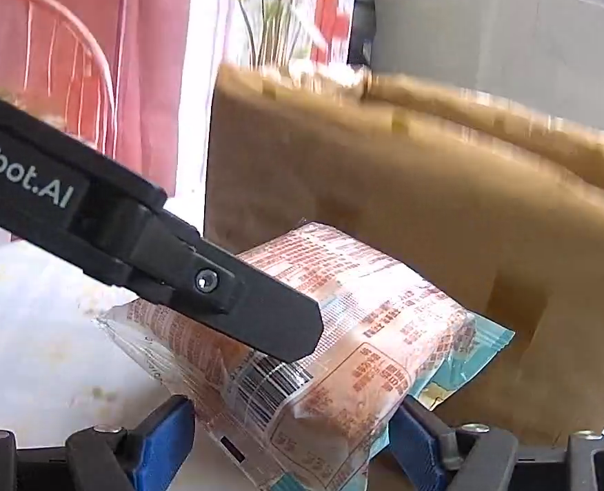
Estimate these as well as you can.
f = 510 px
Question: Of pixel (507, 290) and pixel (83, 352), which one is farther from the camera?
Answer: Pixel (83, 352)

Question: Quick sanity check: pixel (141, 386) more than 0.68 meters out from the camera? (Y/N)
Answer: N

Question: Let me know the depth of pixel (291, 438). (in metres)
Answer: 0.118 meters

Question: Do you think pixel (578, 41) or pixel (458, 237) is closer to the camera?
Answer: Pixel (458, 237)

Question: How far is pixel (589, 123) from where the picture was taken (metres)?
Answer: 1.309 meters

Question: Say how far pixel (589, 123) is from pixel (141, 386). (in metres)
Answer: 1.427 meters

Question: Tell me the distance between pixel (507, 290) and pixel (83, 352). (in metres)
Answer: 0.322 meters

